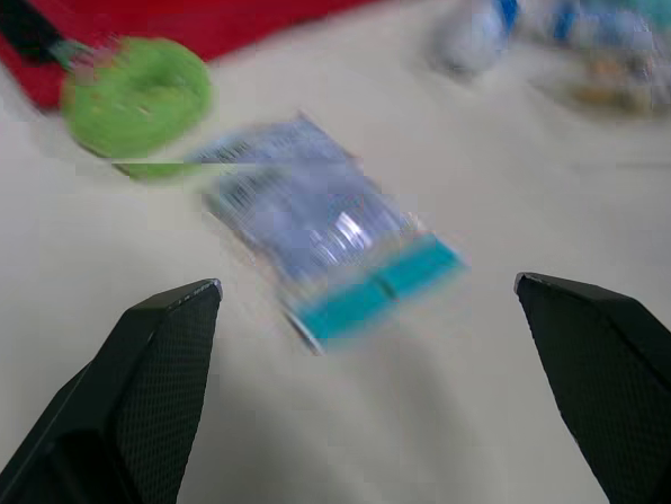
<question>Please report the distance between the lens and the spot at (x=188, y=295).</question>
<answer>about 84 millimetres</answer>
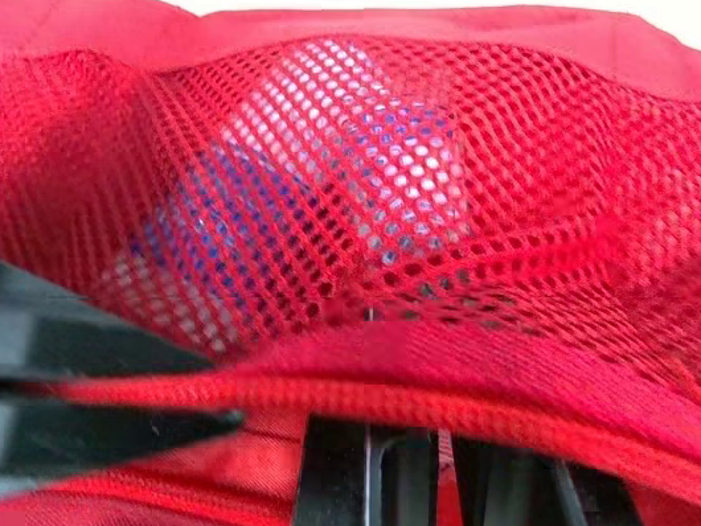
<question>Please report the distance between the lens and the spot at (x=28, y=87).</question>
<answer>about 143 millimetres</answer>
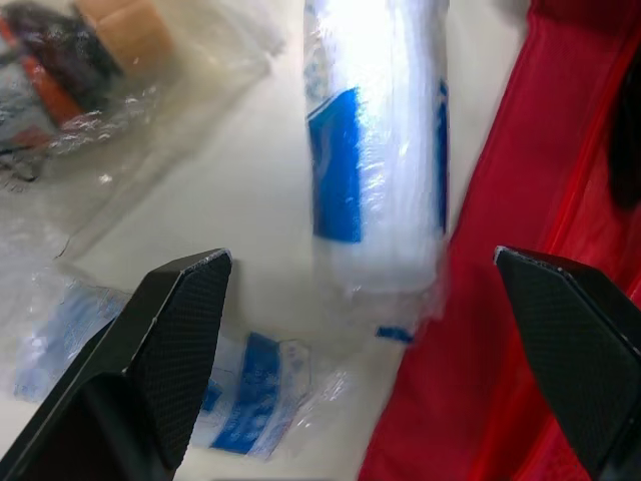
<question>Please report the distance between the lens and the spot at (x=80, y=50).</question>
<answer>about 80 millimetres</answer>
